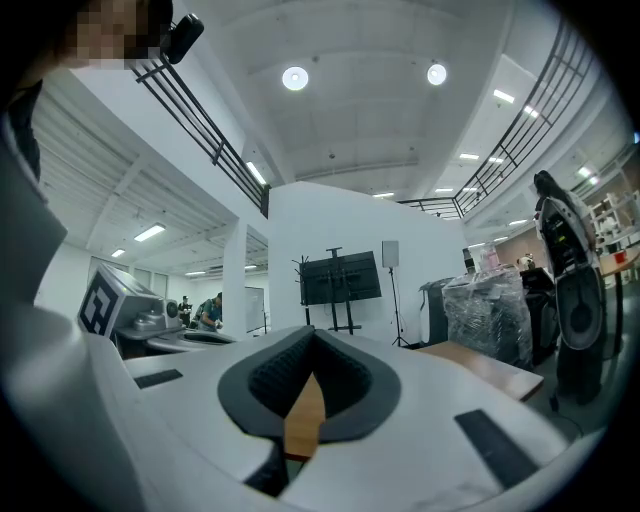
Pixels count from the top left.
Tell me the distance from the viewpoint to the spot at pixel (357, 292).
~2.07 m
Tell me the distance from the viewpoint to the spot at pixel (297, 285).
~2.58 m
Tell me the distance from the viewpoint to the spot at pixel (431, 310).
~1.61 m
Tell me the distance from the viewpoint to the spot at pixel (310, 224).
~2.81 m
Tell me the distance from the viewpoint to the spot at pixel (385, 222).
~2.57 m
